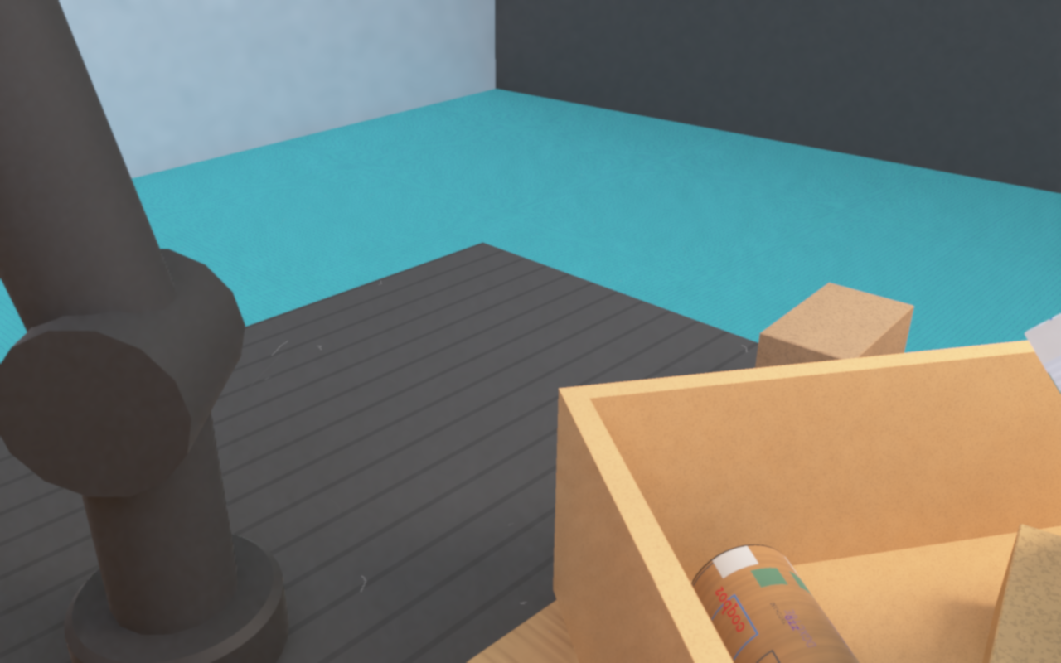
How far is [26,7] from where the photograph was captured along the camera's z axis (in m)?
0.307

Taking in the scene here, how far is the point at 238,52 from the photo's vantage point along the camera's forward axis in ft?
11.161

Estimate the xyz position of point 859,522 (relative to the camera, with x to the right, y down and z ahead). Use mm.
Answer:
(174, 101, 498)

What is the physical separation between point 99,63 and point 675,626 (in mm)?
3215

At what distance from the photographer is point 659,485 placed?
45.7 centimetres

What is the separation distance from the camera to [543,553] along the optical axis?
0.513 metres

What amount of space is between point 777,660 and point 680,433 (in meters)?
0.112

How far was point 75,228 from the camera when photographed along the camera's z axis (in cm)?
33.0

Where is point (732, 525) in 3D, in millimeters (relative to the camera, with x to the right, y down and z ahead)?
(103, 99, 479)

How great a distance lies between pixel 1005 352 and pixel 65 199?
42.8 cm

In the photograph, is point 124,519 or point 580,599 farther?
point 580,599

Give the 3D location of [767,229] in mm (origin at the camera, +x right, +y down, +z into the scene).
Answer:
(716, -309, 2834)

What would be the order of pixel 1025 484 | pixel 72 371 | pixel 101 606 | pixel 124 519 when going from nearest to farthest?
1. pixel 72 371
2. pixel 124 519
3. pixel 101 606
4. pixel 1025 484

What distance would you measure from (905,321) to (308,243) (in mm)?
2296

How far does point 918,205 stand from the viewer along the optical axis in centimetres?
304.4

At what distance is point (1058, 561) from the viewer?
1.400ft

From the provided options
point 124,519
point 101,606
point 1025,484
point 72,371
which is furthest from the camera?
point 1025,484

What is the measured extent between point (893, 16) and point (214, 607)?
3454 millimetres

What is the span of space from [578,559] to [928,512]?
0.686 feet

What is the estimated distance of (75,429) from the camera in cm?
34.7

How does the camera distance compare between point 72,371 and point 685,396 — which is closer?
point 72,371

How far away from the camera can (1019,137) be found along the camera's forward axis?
10.480ft
